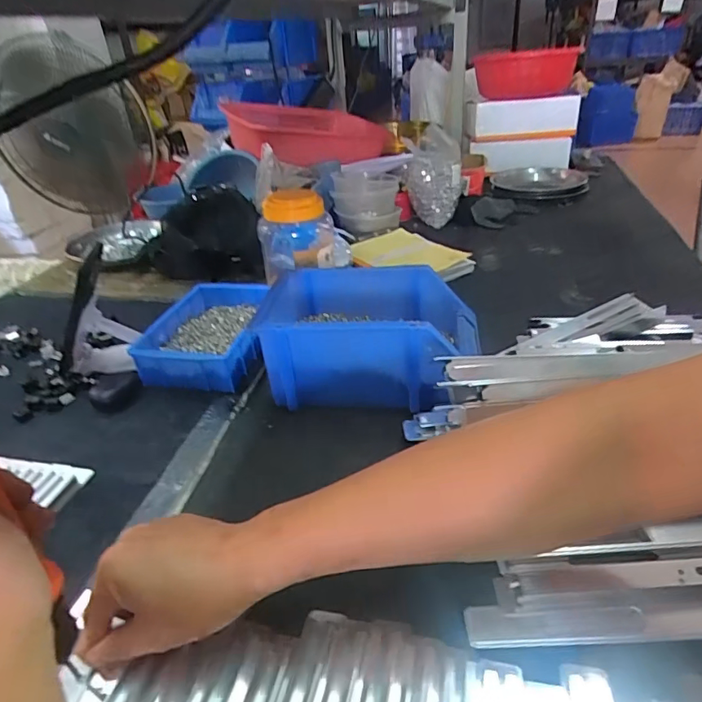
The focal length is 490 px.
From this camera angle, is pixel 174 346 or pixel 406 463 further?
pixel 174 346

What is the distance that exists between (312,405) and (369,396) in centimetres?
6.5

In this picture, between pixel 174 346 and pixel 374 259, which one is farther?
pixel 374 259

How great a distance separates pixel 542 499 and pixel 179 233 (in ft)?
2.414

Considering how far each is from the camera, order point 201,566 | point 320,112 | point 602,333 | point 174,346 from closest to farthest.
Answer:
1. point 201,566
2. point 602,333
3. point 174,346
4. point 320,112

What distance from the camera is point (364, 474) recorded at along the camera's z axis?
1.070ft

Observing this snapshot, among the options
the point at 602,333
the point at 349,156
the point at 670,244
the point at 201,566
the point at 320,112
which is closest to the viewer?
the point at 201,566

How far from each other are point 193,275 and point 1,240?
70.78 inches

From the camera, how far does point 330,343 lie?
50.3cm

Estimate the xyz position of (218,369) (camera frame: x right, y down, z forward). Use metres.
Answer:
(-0.157, 0.022, 0.586)

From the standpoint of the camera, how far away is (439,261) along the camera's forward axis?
32.67 inches

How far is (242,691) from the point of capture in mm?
310

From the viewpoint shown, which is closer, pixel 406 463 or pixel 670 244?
pixel 406 463

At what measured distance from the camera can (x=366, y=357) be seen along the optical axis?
0.513 meters

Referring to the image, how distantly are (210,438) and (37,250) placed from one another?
2154mm

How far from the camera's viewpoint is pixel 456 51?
1.325 meters

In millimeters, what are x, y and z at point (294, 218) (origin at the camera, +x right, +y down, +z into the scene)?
(-76, -180, 674)

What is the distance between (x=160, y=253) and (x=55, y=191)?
0.650 m

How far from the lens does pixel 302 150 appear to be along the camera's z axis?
3.245 feet

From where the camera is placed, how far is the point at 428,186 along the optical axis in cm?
100.0

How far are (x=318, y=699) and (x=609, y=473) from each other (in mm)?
223

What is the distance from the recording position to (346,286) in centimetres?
61.6

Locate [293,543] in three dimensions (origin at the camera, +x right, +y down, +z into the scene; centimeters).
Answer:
(-3.5, 11.8, 30.1)
